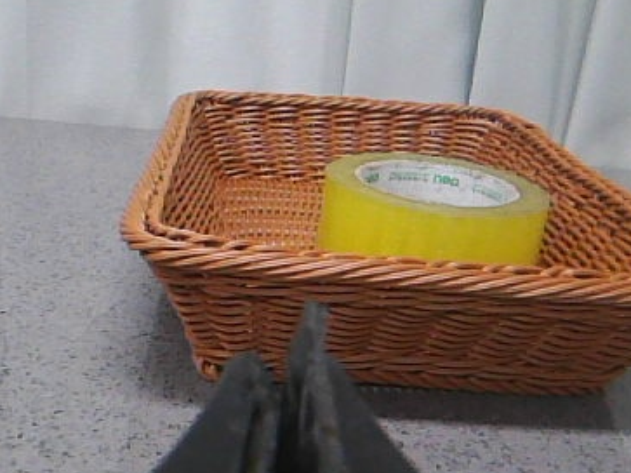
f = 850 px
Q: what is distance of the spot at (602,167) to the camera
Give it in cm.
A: 80.8 cm
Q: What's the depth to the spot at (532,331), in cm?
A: 32.5 cm
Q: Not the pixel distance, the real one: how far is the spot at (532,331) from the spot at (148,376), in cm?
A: 15.3 cm
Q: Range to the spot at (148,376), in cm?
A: 34.7 cm
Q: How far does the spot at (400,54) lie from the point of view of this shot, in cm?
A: 76.7 cm
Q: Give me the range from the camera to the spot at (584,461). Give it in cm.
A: 32.1 cm
